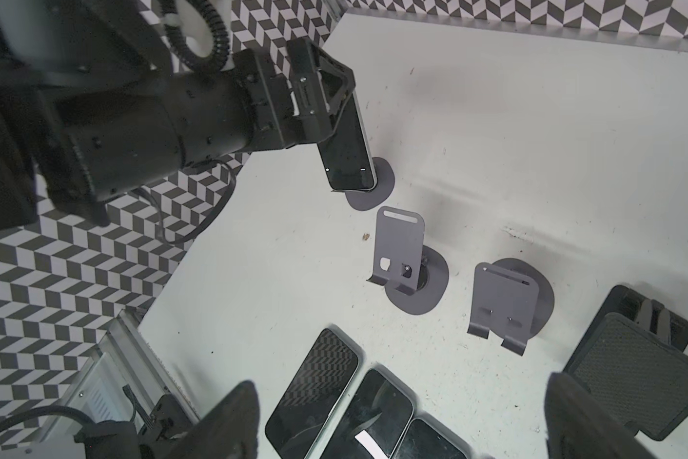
Input: the phone seen at (296, 422), width
Report lengths in inches.
Output: The width of the phone seen at (296, 422) is 3 in.
Input: How far does the camera sit from the phone seen at (296, 422), in inches?
Output: The distance between the camera and the phone seen at (296, 422) comes out to 16 in.
